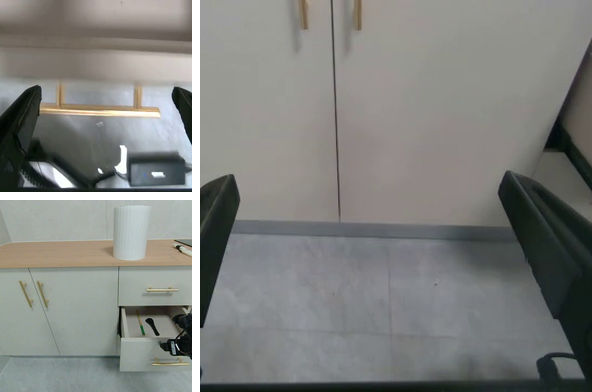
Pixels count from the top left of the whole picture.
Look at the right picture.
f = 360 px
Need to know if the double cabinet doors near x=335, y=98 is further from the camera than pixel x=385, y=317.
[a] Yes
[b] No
b
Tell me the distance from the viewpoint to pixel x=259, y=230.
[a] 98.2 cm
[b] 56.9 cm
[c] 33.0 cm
a
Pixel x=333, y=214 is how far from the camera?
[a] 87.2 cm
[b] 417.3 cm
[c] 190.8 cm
a
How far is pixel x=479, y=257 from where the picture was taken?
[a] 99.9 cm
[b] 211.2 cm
a
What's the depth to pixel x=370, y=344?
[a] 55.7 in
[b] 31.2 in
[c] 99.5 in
b
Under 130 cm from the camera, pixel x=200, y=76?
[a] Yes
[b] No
a
